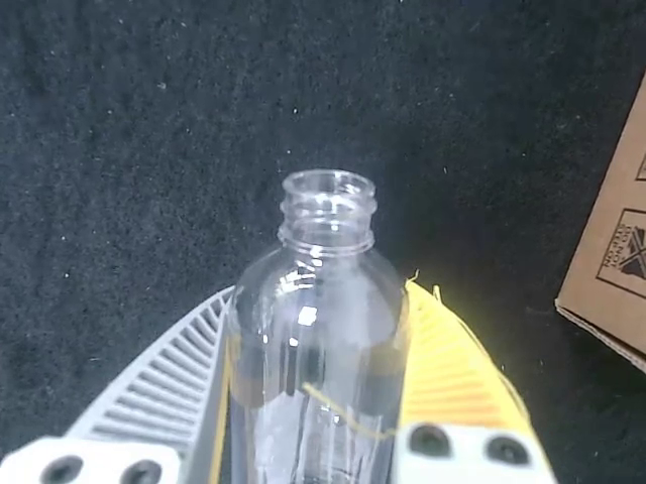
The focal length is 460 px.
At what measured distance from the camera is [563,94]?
0.488 ft

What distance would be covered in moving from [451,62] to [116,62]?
0.349ft

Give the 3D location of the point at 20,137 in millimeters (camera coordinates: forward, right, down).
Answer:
(150, -95, -32)

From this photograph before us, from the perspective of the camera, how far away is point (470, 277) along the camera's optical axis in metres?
0.159

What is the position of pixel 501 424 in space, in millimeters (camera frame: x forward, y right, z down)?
(84, 34, 34)

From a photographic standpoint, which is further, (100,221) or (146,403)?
(100,221)

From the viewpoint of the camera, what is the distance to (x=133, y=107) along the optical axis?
0.487 ft

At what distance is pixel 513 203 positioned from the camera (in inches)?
6.08

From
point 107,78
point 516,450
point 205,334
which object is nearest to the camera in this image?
point 516,450

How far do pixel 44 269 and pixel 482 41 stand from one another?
16.3 centimetres

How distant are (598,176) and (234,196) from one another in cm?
12.1

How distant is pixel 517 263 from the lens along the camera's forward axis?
15.8cm

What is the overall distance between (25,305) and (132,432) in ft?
0.342

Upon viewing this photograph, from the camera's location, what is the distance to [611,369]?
164 millimetres

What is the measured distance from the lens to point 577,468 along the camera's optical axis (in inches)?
6.70

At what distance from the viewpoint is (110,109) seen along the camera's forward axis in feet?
0.488

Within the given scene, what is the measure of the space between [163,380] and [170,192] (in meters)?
0.076

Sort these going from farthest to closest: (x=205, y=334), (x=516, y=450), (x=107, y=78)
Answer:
(x=107, y=78) > (x=205, y=334) > (x=516, y=450)

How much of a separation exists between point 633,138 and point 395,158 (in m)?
0.075

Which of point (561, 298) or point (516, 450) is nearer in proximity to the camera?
point (516, 450)

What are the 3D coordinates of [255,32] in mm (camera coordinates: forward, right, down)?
(145, -17, -64)

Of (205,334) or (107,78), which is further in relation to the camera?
(107,78)

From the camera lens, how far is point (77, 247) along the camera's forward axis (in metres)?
0.156
